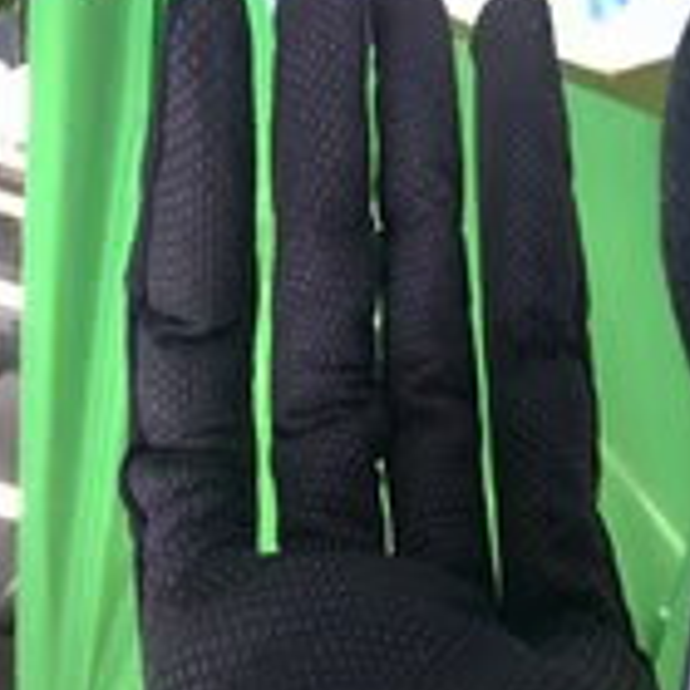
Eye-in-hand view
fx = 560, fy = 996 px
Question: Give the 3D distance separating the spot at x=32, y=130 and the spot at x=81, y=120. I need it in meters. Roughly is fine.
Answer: 0.1 m or so.

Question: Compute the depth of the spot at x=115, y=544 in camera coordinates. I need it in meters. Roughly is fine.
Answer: Approximately 1.3 m.

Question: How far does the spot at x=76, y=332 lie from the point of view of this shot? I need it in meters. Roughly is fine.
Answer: I'd say 1.3 m.

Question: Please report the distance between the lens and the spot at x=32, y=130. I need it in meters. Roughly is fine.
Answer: About 1.2 m.

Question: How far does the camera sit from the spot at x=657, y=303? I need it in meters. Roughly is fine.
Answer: The depth is 1.2 m.

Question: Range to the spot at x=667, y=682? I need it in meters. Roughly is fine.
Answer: About 1.3 m from the camera.

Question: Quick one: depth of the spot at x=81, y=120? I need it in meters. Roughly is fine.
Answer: Around 1.2 m.

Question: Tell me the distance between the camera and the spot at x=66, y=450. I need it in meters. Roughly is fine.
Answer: I'd estimate 1.3 m.

